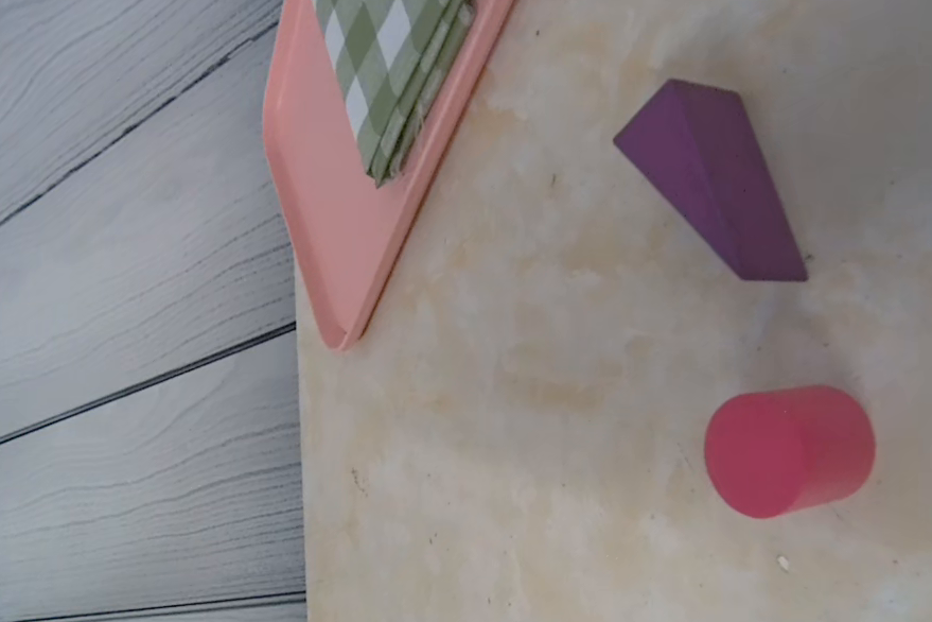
Give me the longest visible dimension of the purple block at pixel (692, 147). (in mm) No need to be exact. Tell me briefly. I'd put the purple block at pixel (692, 147) at 57 millimeters.
What is the length of the pink cylinder at its widest or tallest, whichever is longer? (in mm) No need to be exact. Tell me briefly. 42 millimeters or so.
